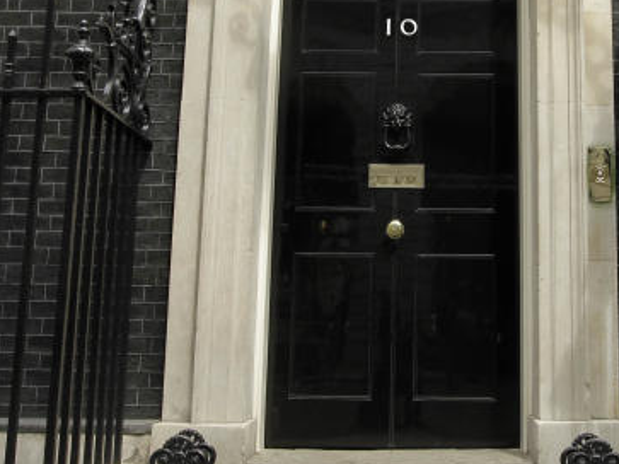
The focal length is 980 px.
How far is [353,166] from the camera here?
5.23 metres

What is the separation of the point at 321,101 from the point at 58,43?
1407 millimetres

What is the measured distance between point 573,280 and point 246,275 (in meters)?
1.61

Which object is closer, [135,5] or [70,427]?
[70,427]

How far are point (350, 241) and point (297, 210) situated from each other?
325mm

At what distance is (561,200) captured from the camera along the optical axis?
4708 mm

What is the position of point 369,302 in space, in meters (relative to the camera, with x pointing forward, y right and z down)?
(5.17, 0.32, 0.36)

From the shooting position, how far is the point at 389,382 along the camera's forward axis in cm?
514

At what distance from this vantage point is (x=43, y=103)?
3.96 m

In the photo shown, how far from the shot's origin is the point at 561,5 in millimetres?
4814

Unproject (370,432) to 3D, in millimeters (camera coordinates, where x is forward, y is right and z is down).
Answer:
(5129, 324, 1004)

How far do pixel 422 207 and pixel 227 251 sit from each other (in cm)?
104

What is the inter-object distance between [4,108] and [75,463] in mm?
1451

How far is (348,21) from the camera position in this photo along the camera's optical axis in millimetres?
5359

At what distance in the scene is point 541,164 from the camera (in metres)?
4.77

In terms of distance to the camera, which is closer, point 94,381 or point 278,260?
point 94,381

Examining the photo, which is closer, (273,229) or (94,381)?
(94,381)

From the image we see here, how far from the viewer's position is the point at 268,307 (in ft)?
17.2

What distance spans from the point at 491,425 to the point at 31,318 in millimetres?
2356

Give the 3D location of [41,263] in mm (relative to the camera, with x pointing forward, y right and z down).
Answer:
(5164, -1320, 140)

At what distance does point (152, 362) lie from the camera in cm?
504
